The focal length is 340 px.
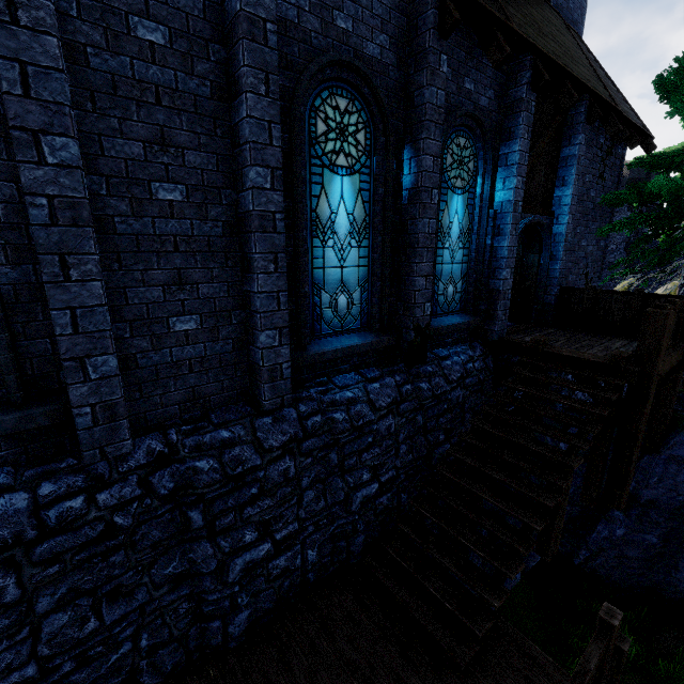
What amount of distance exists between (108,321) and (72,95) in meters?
2.12

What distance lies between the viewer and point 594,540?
964cm

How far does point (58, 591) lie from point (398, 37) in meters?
8.25

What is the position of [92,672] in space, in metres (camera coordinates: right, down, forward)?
(-2.65, 3.52, 3.64)

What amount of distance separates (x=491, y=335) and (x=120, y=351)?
24.8 feet

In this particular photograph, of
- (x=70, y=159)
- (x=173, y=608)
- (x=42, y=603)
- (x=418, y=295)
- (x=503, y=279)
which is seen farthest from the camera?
(x=503, y=279)

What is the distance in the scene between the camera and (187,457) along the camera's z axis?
416 cm

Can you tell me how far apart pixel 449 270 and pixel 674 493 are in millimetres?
7988

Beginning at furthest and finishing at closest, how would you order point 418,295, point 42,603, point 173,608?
point 418,295 → point 173,608 → point 42,603

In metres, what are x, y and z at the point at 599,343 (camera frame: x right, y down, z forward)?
(6.06, 0.04, 8.06)

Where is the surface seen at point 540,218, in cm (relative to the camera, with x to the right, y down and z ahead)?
(521, -324, 898)

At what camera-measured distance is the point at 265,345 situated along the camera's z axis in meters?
4.48

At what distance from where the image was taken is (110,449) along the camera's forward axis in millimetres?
3617

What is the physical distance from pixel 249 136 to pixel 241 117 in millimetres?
265

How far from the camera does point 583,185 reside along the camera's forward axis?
34.1 feet

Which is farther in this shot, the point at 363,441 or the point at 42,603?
the point at 363,441

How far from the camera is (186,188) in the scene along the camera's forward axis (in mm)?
3934

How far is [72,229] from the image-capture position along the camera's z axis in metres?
3.07

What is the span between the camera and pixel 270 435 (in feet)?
15.3

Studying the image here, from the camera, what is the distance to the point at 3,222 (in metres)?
3.10

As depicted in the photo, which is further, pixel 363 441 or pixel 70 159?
pixel 363 441

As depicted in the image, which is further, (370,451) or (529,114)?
(529,114)

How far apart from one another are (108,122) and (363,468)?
560 cm
